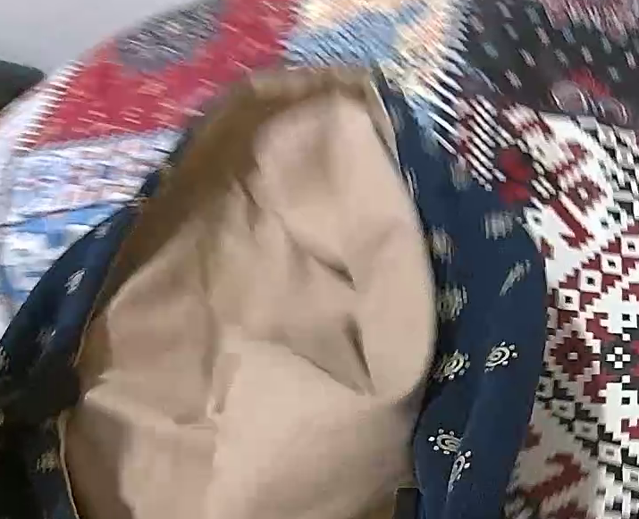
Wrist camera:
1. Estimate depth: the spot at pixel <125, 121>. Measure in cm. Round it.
Roughly 43 centimetres from the viewpoint.
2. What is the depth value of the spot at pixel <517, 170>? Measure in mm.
Roughly 252 millimetres from the viewpoint.
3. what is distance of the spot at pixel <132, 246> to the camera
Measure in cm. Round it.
Roughly 21 centimetres.
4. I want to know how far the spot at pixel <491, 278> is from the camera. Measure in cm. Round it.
It's 17 centimetres away.
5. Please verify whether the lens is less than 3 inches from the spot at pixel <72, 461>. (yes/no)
No
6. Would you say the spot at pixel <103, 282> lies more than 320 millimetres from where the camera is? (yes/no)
No
